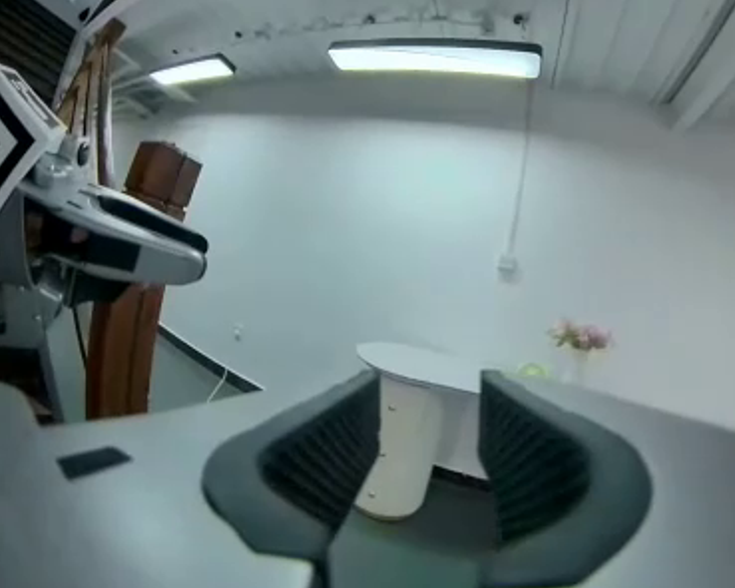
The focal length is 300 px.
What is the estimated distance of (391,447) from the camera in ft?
4.27

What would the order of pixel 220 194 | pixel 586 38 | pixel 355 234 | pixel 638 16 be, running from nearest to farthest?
pixel 638 16 → pixel 586 38 → pixel 355 234 → pixel 220 194

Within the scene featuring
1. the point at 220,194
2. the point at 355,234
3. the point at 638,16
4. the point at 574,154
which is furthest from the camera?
the point at 220,194

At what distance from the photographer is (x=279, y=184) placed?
221.5 centimetres

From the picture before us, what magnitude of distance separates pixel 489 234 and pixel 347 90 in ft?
5.14

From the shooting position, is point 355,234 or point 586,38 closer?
point 586,38

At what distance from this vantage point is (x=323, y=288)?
6.625 ft

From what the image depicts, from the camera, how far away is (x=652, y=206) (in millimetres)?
1153

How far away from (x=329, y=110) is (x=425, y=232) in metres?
1.27

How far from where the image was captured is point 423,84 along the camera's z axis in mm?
1730

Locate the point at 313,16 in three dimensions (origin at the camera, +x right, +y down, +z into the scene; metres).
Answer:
(-0.430, -1.663, 1.389)

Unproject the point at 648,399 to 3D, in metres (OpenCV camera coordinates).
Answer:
(1.431, 0.669, 1.198)

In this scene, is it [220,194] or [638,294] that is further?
[220,194]

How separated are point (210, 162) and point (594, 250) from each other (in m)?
3.21

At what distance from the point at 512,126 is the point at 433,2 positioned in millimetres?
875

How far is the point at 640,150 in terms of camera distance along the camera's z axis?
3.787 feet

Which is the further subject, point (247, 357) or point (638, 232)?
point (247, 357)

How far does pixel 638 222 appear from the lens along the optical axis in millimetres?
1198

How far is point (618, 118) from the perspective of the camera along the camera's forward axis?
1.20 meters

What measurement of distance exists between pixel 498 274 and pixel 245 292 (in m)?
1.81

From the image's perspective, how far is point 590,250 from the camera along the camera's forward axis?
132.8 centimetres

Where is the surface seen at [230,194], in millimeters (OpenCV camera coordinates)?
(-1205, -797, 2453)

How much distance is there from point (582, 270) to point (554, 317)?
303mm
